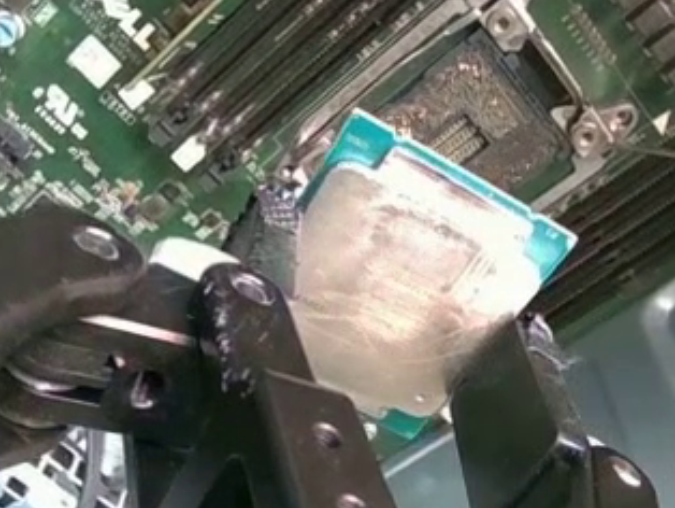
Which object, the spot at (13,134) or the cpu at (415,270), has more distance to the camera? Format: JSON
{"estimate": "spot at (13,134)"}

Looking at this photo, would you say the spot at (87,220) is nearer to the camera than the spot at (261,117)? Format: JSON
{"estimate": true}

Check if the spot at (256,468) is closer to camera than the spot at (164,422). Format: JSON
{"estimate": true}

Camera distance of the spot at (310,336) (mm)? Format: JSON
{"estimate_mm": 150}

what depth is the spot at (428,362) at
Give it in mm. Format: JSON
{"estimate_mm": 153}

